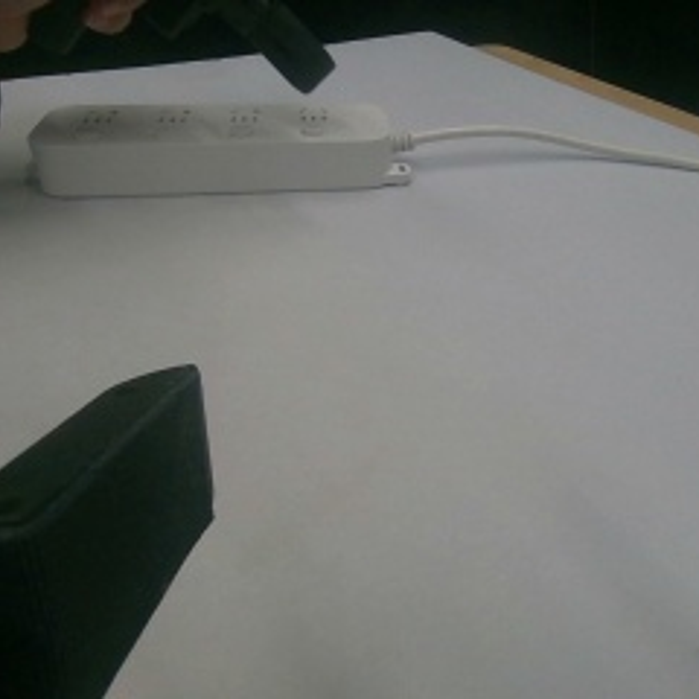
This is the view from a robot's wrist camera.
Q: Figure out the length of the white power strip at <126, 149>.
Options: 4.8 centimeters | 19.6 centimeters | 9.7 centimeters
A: 19.6 centimeters
